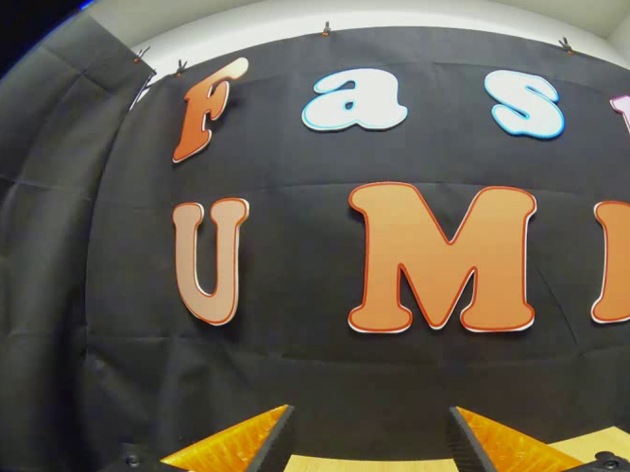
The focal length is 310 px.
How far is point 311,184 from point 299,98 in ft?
0.853

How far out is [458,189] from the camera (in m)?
0.539

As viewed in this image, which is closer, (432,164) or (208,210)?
(432,164)

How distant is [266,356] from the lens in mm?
614

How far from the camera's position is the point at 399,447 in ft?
1.712

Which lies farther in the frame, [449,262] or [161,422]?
[161,422]

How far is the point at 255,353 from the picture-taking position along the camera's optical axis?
623 millimetres

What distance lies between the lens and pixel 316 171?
0.619 metres

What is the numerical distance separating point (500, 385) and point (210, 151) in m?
0.923

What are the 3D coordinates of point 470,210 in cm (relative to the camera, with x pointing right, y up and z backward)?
(29.0, 6.5, -51.8)

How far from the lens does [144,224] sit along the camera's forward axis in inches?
30.09

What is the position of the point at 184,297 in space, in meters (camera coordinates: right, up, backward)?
(-0.331, -0.159, -0.693)

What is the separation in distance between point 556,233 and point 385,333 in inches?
16.39

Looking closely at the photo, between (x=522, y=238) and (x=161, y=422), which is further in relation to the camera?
(x=161, y=422)

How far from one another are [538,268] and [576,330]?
0.182 meters

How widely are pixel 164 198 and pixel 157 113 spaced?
37.1 centimetres

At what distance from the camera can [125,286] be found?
0.717 meters

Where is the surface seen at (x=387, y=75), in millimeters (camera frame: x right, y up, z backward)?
(142, 434, -599)

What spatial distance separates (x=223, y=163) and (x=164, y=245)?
0.295 meters

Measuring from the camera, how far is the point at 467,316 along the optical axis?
501 millimetres

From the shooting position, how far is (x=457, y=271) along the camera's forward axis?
51.4 cm
